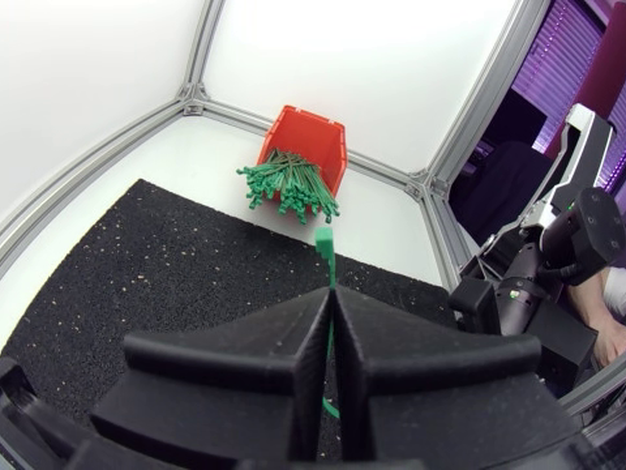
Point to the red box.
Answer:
(313, 135)
